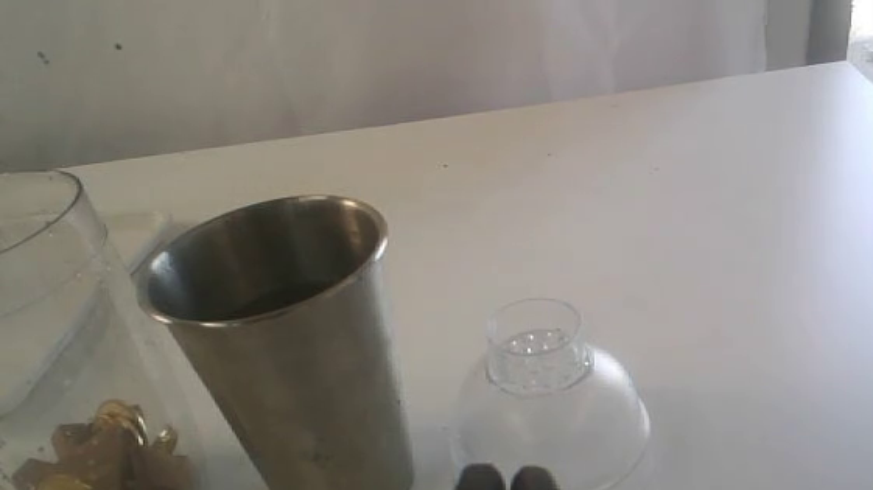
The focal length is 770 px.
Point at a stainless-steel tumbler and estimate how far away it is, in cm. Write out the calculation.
Location: (268, 294)
Opposite edges: (229, 213), (411, 479)
Size in pixels = √((411 - 229)² + (479 - 213)²) = 322 px
True size ≈ 13.7 cm
Distance from the camera = focal length · true size / size in pixels = 770 · 13.7 / 322 = 32.8 cm
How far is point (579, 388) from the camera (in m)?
0.322
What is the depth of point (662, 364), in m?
0.400
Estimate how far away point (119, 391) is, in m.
0.309
